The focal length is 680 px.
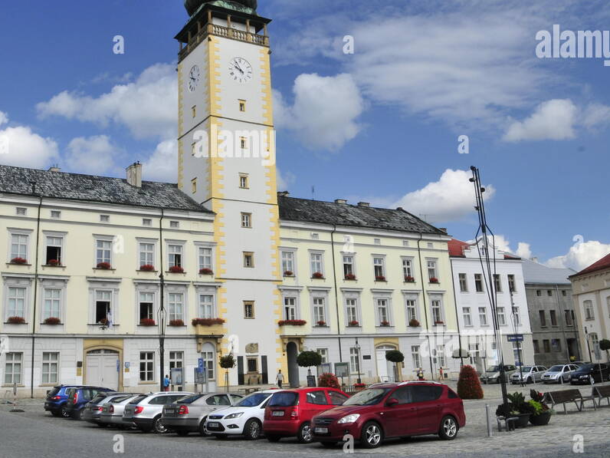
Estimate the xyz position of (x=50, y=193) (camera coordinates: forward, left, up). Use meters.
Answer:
(42.22, 16.23, 2.21)

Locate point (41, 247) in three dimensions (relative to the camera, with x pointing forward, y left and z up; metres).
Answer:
(40.64, 16.08, -1.16)

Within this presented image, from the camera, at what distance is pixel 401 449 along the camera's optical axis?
16.8m

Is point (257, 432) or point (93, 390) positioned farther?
point (93, 390)

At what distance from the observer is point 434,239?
60.8m

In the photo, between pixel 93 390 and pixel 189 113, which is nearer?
pixel 93 390

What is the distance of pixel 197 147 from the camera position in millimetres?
51556

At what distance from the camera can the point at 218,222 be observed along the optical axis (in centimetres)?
4874

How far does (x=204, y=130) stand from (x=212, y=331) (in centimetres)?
1522

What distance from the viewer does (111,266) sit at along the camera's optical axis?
43159 millimetres

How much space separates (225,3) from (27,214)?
77.7 feet

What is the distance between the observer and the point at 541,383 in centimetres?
4981

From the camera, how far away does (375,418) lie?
17.4 m

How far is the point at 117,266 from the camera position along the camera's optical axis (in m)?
43.5

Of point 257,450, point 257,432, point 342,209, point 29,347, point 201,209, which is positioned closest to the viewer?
point 257,450

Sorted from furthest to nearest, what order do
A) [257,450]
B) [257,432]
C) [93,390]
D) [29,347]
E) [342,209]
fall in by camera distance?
1. [342,209]
2. [29,347]
3. [93,390]
4. [257,432]
5. [257,450]

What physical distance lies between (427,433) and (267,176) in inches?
1397

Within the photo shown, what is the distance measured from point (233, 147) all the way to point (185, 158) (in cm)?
474

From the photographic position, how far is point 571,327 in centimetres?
7980

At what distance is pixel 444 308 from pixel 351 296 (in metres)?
9.63

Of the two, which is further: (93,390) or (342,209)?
(342,209)

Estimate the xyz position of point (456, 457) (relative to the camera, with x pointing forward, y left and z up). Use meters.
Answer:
(14.08, -2.91, -4.43)

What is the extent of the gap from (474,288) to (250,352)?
23800 mm
